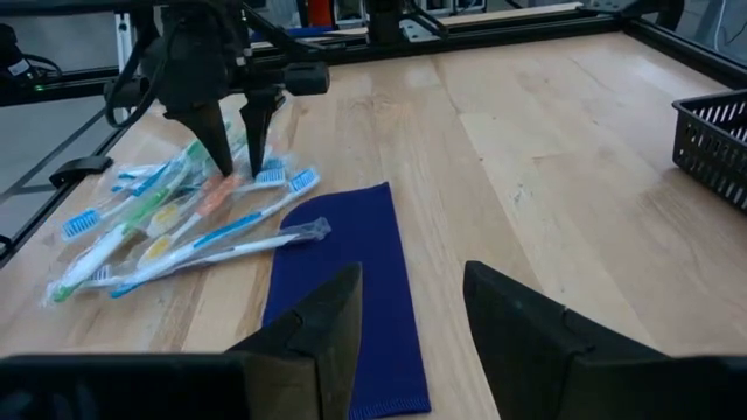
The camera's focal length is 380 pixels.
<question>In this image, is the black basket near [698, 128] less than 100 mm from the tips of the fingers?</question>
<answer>No.</answer>
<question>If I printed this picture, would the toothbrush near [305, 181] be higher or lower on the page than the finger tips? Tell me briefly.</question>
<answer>The toothbrush near [305, 181] is higher in the picture.</answer>
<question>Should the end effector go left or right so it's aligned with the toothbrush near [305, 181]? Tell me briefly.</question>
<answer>Left, as far as I can tell.</answer>
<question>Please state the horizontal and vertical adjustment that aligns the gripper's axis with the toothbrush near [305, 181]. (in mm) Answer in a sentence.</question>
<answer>It's 77 mm left and 43 mm down in the gripper's frame.</answer>
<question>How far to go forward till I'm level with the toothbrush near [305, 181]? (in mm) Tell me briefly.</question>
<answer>Close to 247 mm.</answer>
